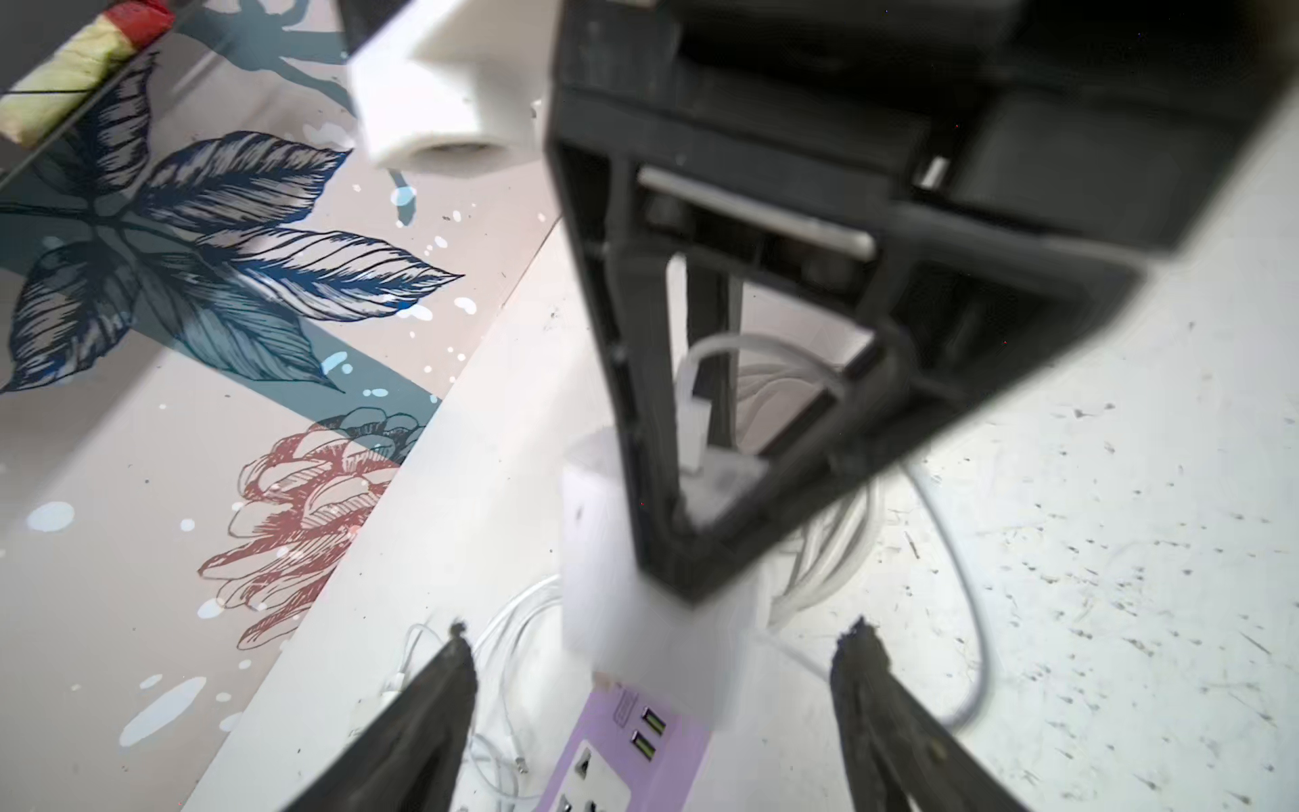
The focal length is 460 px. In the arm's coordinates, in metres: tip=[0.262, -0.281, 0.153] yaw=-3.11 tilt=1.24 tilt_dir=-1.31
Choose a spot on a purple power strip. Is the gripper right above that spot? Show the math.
Purple power strip: pixel (611, 723)
Going straight down, the gripper lands at: (662, 667)
Error right in the image ≈ -0.092 m
Error up in the image ≈ 0.007 m, after correcting for the viewing angle (in raw pixels, the point is below the landing spot)
Image right, in the arm's axes = (cos(yaw), sin(yaw)) = (cos(-3.11), sin(-3.11)) = (-1.000, -0.032)
Image up, in the arm's axes = (-sin(yaw), cos(yaw)) = (0.032, -1.000)
Move = error right * image right + error up * image up = -0.092 * (-1.000, -0.032) + 0.007 * (0.032, -1.000) = (0.092, -0.004) m
Target = tip + move = (0.262, -0.281) + (0.092, -0.004) = (0.354, -0.285) m
Distance to move = sqrt(0.092^2 + (-0.004)^2) = 0.092 m
Lined up (within 0.02 m)? 0.092 >= 0.02, so no
